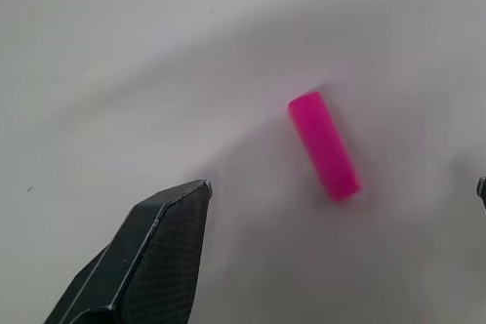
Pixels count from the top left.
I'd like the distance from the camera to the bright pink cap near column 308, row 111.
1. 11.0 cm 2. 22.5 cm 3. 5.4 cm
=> 1. 11.0 cm
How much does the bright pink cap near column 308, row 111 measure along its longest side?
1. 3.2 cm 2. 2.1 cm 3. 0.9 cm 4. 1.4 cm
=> 1. 3.2 cm
